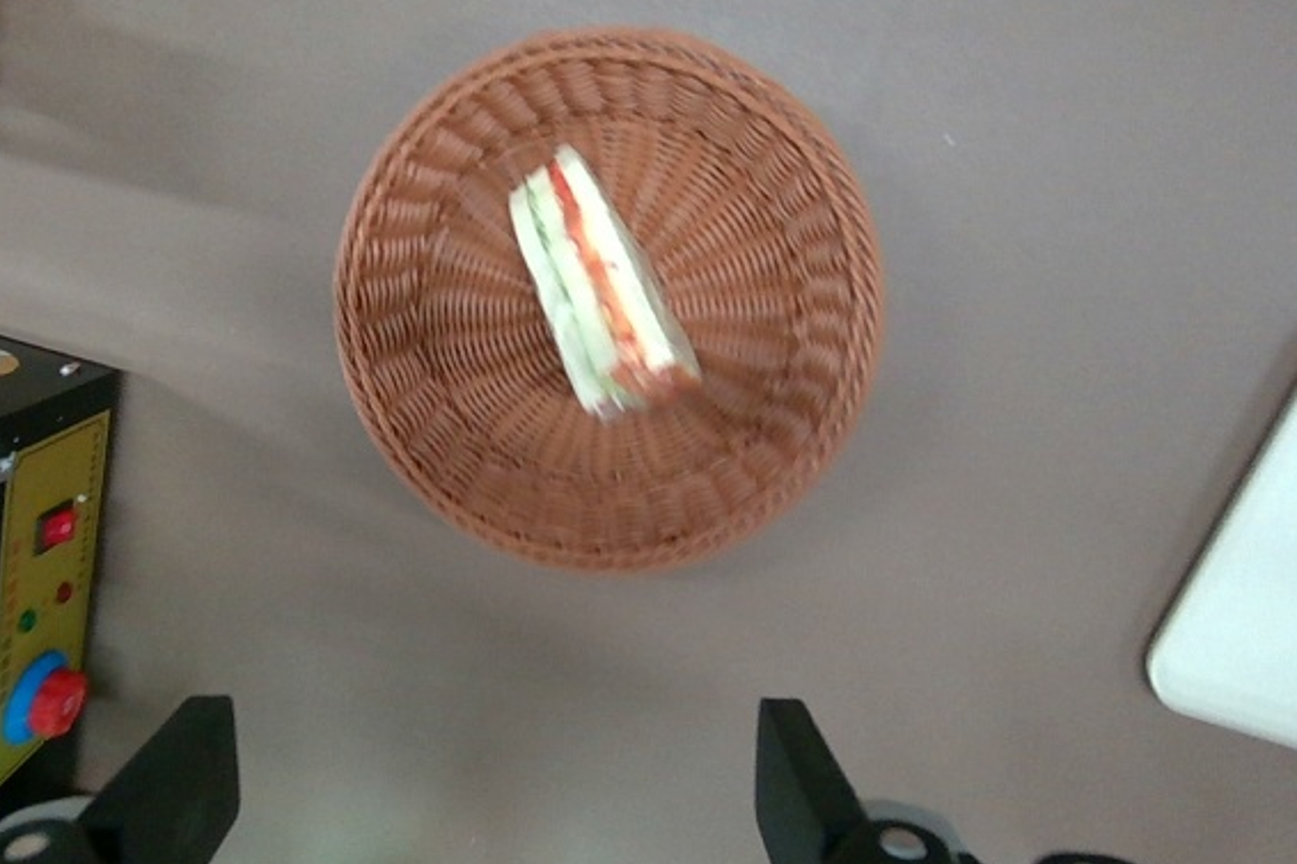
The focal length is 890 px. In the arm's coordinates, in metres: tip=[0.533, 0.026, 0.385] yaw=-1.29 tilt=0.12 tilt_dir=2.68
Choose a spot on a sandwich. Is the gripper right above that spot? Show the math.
Sandwich: at (601, 280)
Spot straight below the gripper: (585, 398)
Gap right in the image ≈ 0.006 m
Gap up in the image ≈ 0.051 m
Image right, in the arm's axes = (cos(yaw), sin(yaw)) = (cos(-1.29), sin(-1.29)) = (0.277, -0.961)
Image up, in the arm's axes = (-sin(yaw), cos(yaw)) = (0.961, 0.277)
Move = gap right · image right + gap up · image up = 0.006 · (0.277, -0.961) + 0.051 · (0.961, 0.277) = (0.051, 0.008) m
Target = tip + move = (0.533, 0.026) + (0.051, 0.008) = (0.584, 0.034) m
Length of the move = √(0.051² + 0.008²) = 0.052 m
Lined up (within 0.02 m)? 0.052 ≥ 0.02, so no
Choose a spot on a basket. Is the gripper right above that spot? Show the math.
Basket: at (745, 461)
Spot straight below the gripper: (585, 398)
Gap right in the image ≈ 0.088 m
Gap up in the image ≈ -0.061 m
Image right, in the arm's axes = (cos(yaw), sin(yaw)) = (cos(-1.29), sin(-1.29)) = (0.277, -0.961)
Image up, in the arm's axes = (-sin(yaw), cos(yaw)) = (0.961, 0.277)
Move = gap right · image right + gap up · image up = 0.088 · (0.277, -0.961) + (-0.061) · (0.961, 0.277) = (-0.034, -0.101) m
Target = tip + move = (0.533, 0.026) + (-0.034, -0.101) = (0.499, -0.075) m
Length of the move = √((-0.034)² + (-0.101)²) = 0.107 m
Lined up (within 0.02 m)? 0.107 ≥ 0.02, so no
